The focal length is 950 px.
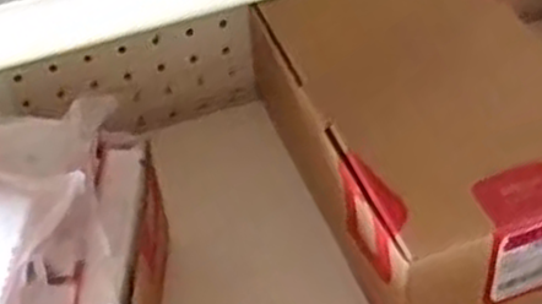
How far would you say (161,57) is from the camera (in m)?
0.697

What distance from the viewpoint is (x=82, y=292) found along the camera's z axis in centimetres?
49.9

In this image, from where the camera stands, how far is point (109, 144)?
574 millimetres

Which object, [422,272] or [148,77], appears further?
[148,77]

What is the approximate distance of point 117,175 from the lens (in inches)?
21.96

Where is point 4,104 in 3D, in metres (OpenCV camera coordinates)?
(-0.188, -0.033, 0.673)

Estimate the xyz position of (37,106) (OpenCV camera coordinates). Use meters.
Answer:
(-0.168, -0.033, 0.683)

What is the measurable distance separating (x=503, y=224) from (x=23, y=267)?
253 millimetres

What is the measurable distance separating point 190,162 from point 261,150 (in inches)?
2.19

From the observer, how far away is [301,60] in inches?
25.59

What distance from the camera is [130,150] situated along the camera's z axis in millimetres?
571

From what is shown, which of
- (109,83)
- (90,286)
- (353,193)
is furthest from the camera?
(109,83)

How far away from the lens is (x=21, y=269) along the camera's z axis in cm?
47.3

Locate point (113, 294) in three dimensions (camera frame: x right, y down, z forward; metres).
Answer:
(-0.081, 0.074, 0.491)

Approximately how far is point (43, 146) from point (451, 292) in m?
0.249

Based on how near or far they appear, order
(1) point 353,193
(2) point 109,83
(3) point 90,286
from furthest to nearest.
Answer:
(2) point 109,83 → (1) point 353,193 → (3) point 90,286

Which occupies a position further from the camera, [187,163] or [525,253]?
[187,163]

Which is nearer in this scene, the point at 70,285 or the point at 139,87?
the point at 70,285

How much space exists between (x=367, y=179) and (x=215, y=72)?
0.708ft

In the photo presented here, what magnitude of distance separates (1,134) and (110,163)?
0.213 feet

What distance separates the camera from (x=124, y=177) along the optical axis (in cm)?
55.4

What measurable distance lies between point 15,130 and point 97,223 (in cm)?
8.7

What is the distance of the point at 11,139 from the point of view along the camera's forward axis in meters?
0.550
